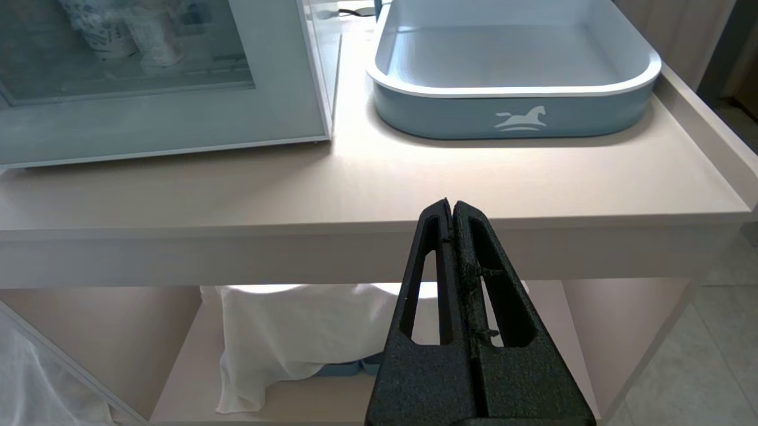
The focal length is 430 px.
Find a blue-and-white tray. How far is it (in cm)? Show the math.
Position in the image: (514, 112)
Edge pixels: (367, 69), (661, 69)
Size in pixels = 661 - 367 = 294 px
Physical size: about 32.4 cm
Depth = focal length * physical size / size in pixels = 430 * 32.4 / 294 = 47.4 cm
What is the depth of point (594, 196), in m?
0.410
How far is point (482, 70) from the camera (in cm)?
61.0
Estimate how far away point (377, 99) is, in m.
0.509
